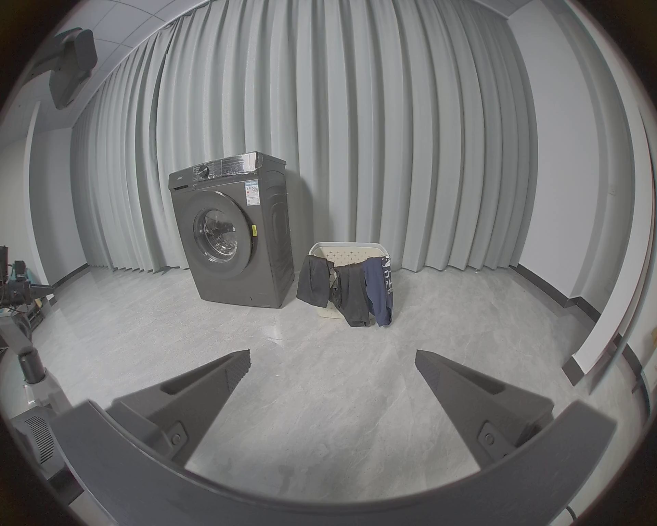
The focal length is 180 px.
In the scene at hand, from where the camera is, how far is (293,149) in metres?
1.088

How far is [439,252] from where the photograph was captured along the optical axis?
1.316 metres

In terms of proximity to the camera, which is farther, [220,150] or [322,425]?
[220,150]

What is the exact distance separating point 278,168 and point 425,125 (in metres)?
1.034

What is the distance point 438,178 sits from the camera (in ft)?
3.744

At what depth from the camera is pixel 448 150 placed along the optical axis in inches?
39.94

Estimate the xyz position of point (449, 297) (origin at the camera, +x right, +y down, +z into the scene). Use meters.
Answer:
(0.803, 0.231, 1.044)

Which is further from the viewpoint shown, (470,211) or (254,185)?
(470,211)

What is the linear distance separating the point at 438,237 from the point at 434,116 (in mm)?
905

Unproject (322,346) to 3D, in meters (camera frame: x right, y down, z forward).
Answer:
(-0.030, 0.379, 0.765)

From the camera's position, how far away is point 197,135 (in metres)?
1.029

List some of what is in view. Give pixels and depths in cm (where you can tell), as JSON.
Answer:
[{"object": "cream laundry basket", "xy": [346, 251], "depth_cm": 101.4}, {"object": "dark grey washing machine", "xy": [233, 229]}]

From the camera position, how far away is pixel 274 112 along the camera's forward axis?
3.220ft

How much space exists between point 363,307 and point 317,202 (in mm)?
779

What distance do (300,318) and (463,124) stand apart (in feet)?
5.801

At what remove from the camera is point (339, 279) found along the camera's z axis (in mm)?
778

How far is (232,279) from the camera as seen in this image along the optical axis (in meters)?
0.933

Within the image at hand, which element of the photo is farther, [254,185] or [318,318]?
[318,318]
